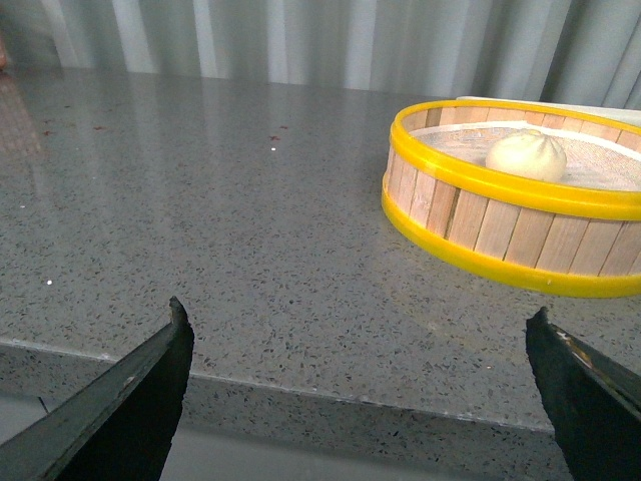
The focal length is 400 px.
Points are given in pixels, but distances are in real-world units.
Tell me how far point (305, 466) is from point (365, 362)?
6.1 cm

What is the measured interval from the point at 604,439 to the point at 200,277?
0.672 feet

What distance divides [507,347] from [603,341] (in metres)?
0.054

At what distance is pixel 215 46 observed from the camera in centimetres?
73.2

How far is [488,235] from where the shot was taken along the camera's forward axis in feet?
0.779

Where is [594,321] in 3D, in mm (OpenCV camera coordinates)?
(152, 41, 219)

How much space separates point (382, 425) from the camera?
174 millimetres

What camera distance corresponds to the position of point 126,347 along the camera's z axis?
7.45 inches

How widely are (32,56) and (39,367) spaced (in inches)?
34.79

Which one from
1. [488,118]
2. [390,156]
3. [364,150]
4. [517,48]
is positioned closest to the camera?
[390,156]

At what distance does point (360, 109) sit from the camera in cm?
63.3

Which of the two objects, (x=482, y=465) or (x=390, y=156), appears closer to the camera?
(x=482, y=465)

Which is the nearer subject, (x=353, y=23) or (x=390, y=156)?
(x=390, y=156)

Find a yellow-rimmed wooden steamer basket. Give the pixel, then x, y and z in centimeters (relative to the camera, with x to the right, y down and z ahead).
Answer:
(501, 225), at (10.5, -1.2, 23.1)

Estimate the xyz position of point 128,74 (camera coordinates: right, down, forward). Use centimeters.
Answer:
(-38.0, -34.1, 78.6)

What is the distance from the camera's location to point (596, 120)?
357 millimetres

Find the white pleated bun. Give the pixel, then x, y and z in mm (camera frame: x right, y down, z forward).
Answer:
[527, 153], at (154, -69, 295)

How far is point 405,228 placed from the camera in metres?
0.283

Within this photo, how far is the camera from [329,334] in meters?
0.202
